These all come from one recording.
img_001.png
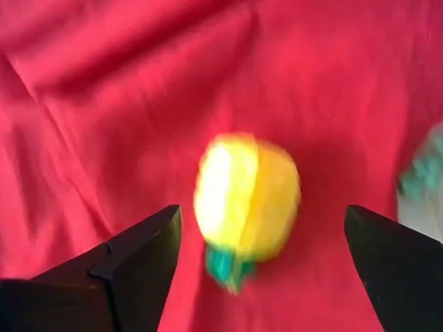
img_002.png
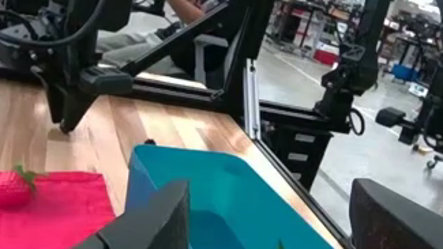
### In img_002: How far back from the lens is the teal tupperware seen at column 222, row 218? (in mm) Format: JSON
{"estimate_mm": 485}

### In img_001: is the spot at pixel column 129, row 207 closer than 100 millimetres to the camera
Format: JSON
{"estimate": false}

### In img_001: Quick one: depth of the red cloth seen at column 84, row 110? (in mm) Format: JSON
{"estimate_mm": 159}

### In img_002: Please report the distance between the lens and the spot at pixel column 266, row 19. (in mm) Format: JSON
{"estimate_mm": 791}

